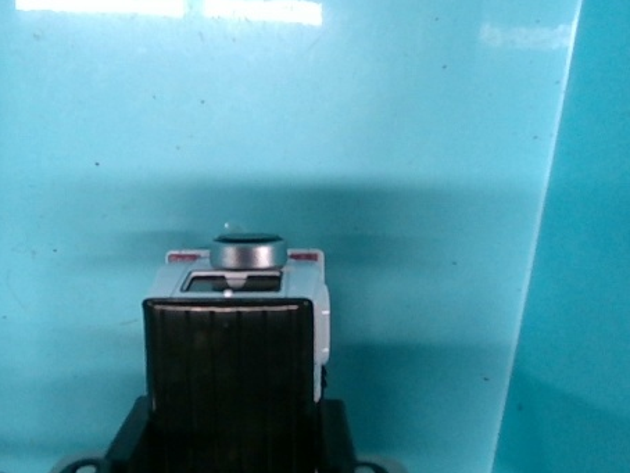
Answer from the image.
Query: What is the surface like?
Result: It is a smooth, shiny light blue surface with small dark specks.
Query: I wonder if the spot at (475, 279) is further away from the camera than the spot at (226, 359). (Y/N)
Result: Y
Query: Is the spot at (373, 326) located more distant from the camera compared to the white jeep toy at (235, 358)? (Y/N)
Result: Y
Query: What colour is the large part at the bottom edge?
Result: The large part at the bottom edge is black.
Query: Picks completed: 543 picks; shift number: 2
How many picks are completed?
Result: 543 picks
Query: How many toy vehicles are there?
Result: One
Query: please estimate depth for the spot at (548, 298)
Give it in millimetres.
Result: 190 millimetres
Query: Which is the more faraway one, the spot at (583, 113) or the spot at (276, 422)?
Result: the spot at (583, 113)
